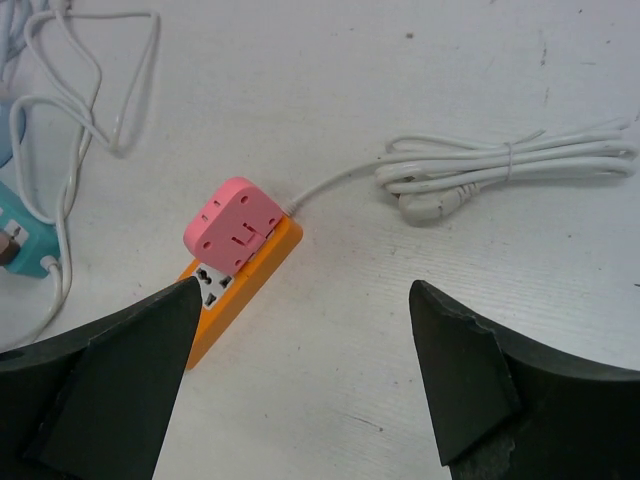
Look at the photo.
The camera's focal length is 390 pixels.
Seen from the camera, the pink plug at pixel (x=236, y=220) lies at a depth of 0.273 meters.
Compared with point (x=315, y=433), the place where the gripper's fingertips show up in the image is higher.
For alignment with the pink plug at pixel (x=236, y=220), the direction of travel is left.
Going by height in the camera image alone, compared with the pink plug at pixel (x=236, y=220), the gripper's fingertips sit lower.
